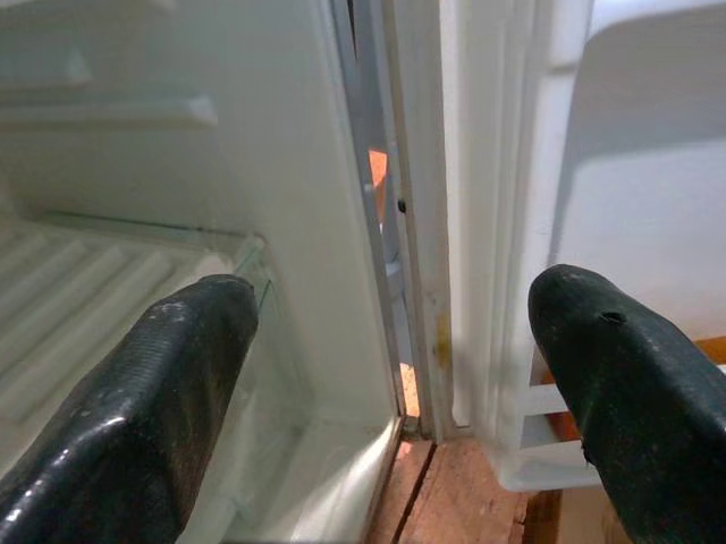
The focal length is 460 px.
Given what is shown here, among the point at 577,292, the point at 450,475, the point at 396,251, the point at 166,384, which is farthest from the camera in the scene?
the point at 450,475

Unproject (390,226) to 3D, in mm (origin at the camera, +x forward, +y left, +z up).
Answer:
(317, -16, 32)

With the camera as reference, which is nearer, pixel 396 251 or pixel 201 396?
pixel 201 396

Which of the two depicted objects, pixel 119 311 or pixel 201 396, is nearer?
pixel 201 396

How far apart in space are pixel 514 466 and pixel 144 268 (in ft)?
0.969

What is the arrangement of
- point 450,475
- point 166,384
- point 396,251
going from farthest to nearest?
1. point 450,475
2. point 396,251
3. point 166,384

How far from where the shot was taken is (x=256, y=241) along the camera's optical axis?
0.343 m

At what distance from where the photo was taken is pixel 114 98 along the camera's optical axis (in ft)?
0.986

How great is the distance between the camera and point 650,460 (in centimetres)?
6.3

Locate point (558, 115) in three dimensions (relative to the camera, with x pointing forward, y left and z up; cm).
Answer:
(16.0, -6.8, 5.6)

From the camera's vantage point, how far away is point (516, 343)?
0.807 ft

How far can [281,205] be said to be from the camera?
32.1 cm

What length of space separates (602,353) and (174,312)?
69 millimetres

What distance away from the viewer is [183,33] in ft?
0.834

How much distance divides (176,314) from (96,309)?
0.751 feet

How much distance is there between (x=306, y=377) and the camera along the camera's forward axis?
1.481ft

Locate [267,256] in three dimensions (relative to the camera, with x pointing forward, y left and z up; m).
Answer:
(0.355, 0.078, 0.012)

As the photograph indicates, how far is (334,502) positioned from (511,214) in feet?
1.061

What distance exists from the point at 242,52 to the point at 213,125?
56mm

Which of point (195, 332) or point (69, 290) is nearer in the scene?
point (195, 332)

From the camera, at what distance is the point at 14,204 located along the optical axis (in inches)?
16.16

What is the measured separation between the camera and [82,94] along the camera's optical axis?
30.7cm

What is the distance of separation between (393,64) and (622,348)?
0.209 m
